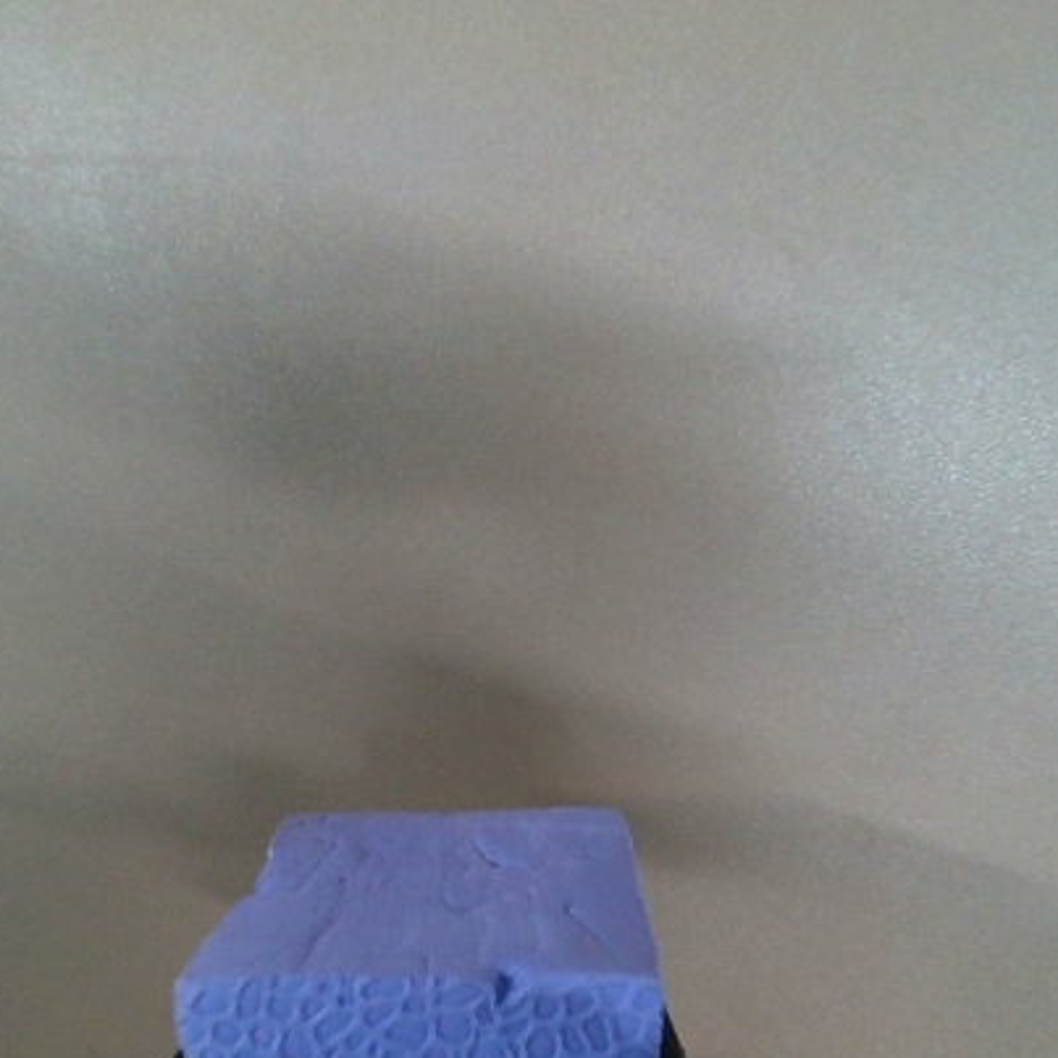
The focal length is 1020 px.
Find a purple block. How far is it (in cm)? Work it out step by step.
Pixel: (421, 1022)
Edges: (179, 1034), (660, 1034)
Size in pixels = 660 - 179 = 481 px
Real size ≈ 5.4 cm
Depth = focal length · real size / size in pixels = 1020 · 5.4 / 481 = 11.5 cm
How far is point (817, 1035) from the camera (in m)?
0.224
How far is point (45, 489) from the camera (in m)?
0.229
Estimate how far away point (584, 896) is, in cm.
13.5
